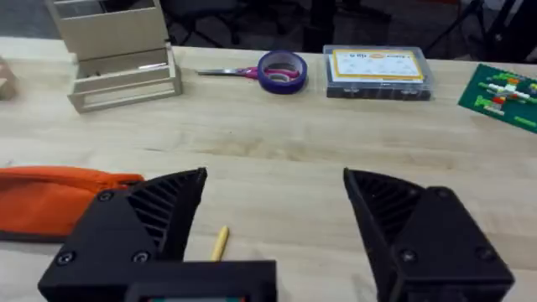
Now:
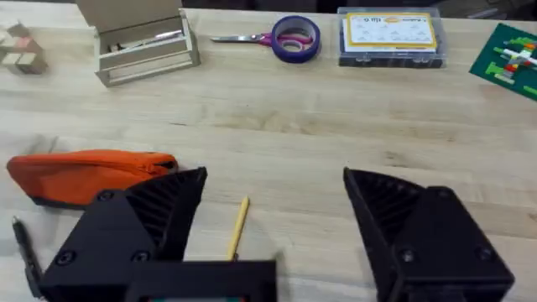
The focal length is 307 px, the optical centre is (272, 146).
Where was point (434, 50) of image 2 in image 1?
[421, 82]
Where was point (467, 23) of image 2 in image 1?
[449, 63]
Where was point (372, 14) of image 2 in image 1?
[357, 51]
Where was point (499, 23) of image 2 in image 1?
[479, 63]
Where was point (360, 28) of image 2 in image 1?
[346, 62]
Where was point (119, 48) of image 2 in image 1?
[98, 75]
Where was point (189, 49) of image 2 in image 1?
[172, 76]
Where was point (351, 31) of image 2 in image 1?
[338, 64]
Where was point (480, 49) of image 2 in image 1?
[465, 84]
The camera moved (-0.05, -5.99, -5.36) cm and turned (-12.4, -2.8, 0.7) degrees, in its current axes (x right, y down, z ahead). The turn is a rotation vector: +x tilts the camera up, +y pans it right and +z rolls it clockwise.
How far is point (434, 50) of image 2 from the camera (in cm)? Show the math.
Match in image 1: (421, 82)
Lens distortion: small
With the camera's turn undone = (421, 82) rotated by (12.4, 2.8, -0.7) degrees = (451, 3)
Parallax in y = 3 - 50 = -47 px
Pixels from centre = 3 - 146 = -143 px
Depth = (focal length · move down - pixels from centre · move ahead) / parallax = (307 · (-5.99) - (-143) · (-5.36)) / (-47) = (-1838.93 - 766.48) / (-47) = -2605.41 / (-47) = 55.4 cm
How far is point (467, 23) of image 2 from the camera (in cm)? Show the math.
Match in image 1: (449, 63)
Lens distortion: small
With the camera's turn undone = (449, 63) rotated by (12.4, 2.8, -0.7) degrees = (486, -21)
Parallax in y = -21 - 23 = -44 px
Pixels from centre = -21 - 146 = -167 px
Depth = (focal length · move down - pixels from centre · move ahead) / parallax = (307 · (-5.99) - (-167) · (-5.36)) / (-44) = (-1838.93 - 895.12) / (-44) = -2734.05 / (-44) = 62.1 cm
